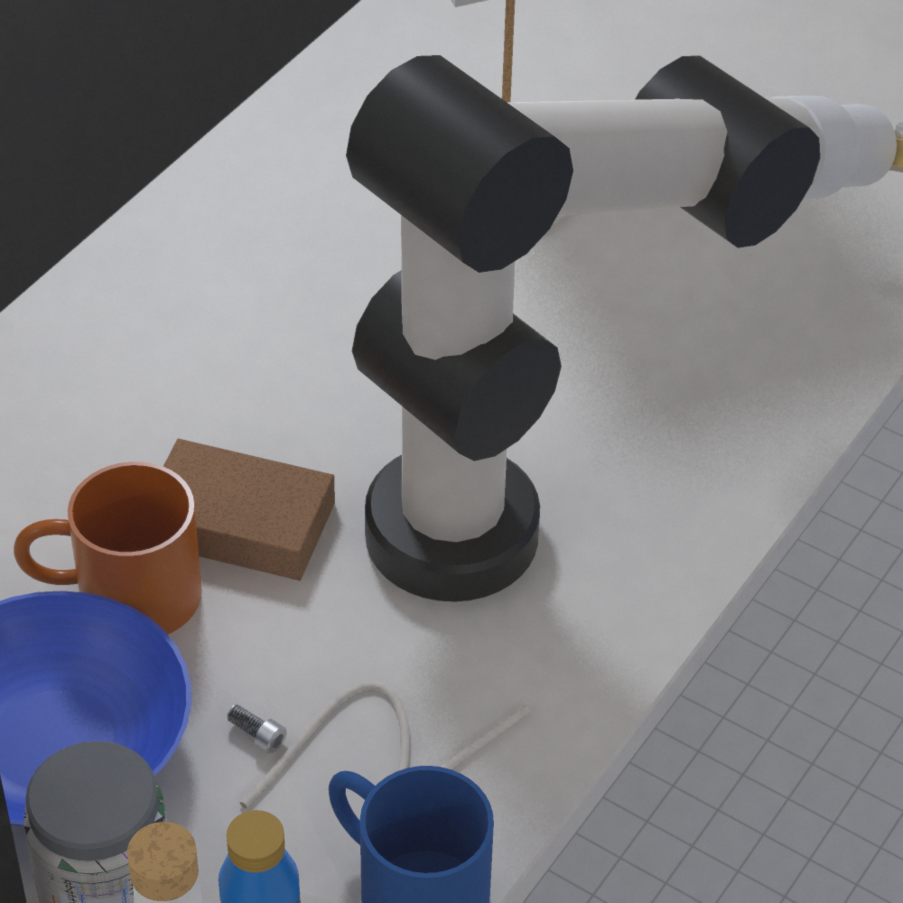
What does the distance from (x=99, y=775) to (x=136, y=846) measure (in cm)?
24.5

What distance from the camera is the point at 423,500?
151.2 centimetres

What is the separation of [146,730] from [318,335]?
36.3 centimetres

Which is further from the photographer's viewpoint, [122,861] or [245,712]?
[245,712]

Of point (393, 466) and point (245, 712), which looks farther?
point (393, 466)

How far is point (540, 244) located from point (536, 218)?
0.432m

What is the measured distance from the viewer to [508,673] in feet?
4.935

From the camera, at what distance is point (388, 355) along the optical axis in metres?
1.435

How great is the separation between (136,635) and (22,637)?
0.072m

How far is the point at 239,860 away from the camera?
1254mm

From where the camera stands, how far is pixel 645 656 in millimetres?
1515

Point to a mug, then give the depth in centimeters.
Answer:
(419, 835), 139.8 centimeters

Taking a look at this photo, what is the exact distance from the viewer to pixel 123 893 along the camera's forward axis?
51.18 inches

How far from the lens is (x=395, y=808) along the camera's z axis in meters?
1.370

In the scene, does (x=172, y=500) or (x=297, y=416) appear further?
(x=297, y=416)

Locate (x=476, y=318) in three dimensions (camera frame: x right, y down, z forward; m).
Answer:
(0.014, -0.076, 1.389)

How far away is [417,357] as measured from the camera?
142.1 centimetres

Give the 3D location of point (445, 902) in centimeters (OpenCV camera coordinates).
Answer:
(-0.3, 24.6, 132.4)
